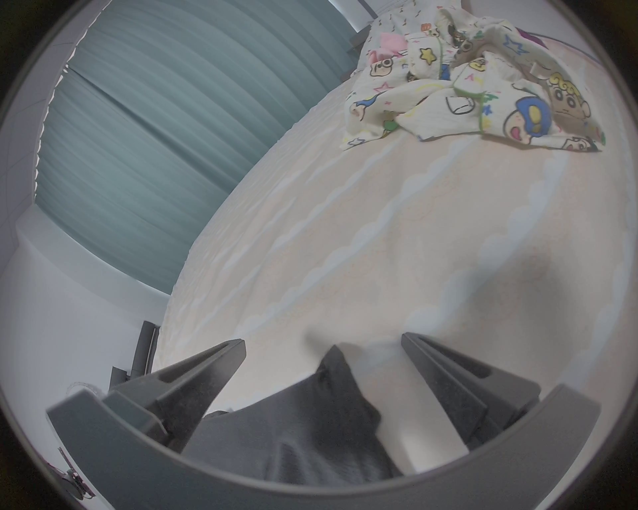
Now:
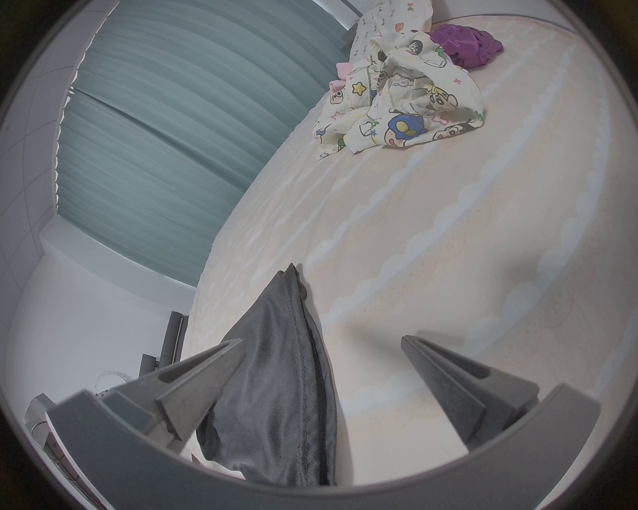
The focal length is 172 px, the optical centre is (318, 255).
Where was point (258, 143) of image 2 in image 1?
[249, 143]
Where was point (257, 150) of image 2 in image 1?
[247, 150]
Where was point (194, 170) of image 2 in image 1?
[177, 165]
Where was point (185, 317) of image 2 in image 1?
[158, 328]
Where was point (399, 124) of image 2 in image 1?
[532, 109]
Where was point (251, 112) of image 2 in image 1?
[245, 107]
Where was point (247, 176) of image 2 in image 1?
[233, 176]
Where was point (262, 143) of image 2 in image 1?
[253, 142]
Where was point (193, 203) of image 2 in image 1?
[172, 202]
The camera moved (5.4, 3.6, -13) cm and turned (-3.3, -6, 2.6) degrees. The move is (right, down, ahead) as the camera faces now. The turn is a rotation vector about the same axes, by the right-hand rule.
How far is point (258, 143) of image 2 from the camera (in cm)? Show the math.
Same point in image 1: (249, 143)
Lens distortion: too large to triangulate
Depth: about 124.1 cm
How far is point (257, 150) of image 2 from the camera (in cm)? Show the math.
Same point in image 1: (247, 150)
Lens distortion: too large to triangulate
Depth: about 127.7 cm
